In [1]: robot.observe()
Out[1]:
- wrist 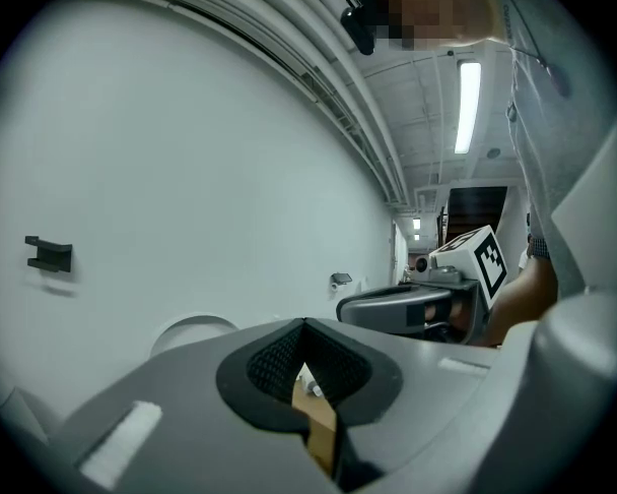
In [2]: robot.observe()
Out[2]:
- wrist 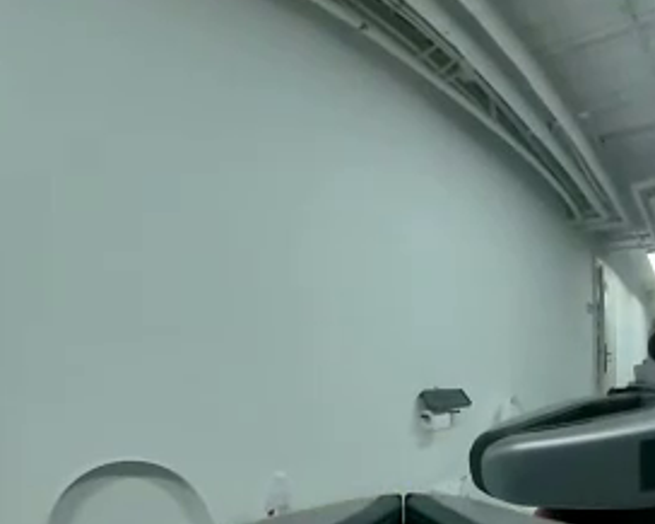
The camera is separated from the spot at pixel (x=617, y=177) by 248.5 centimetres.
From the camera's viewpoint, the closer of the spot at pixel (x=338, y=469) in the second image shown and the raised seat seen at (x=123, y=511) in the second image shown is the raised seat seen at (x=123, y=511) in the second image shown.
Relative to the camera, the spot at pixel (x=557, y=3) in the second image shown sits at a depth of 142.1 centimetres.
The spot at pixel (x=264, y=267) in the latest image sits 111.6 centimetres from the camera.
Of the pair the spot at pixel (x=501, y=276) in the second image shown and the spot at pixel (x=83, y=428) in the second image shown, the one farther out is the spot at pixel (x=501, y=276) in the second image shown.
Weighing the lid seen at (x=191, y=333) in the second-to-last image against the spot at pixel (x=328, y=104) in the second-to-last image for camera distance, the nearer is the lid seen at (x=191, y=333) in the second-to-last image.
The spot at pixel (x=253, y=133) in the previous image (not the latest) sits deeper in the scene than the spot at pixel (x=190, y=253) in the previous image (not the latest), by 19.1 centimetres.
